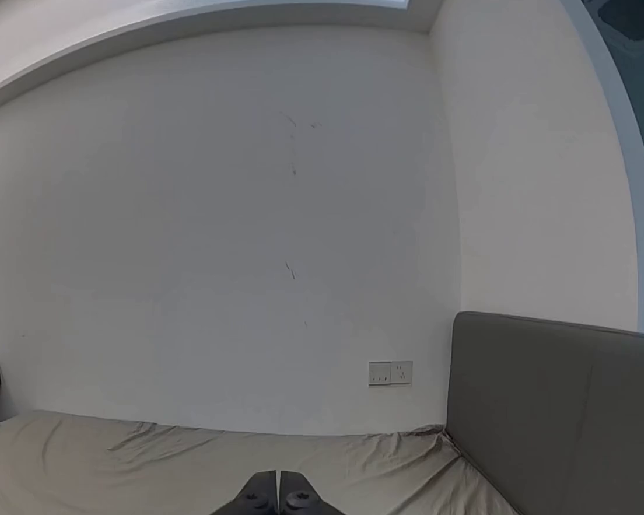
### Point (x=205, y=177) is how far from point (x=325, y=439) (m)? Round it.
Around 1.15 meters

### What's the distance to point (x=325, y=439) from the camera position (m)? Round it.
Around 1.13 meters

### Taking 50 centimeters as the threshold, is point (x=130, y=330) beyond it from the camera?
Yes

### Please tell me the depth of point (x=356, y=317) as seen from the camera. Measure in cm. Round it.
Around 125 centimeters

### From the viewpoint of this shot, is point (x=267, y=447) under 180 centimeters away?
Yes

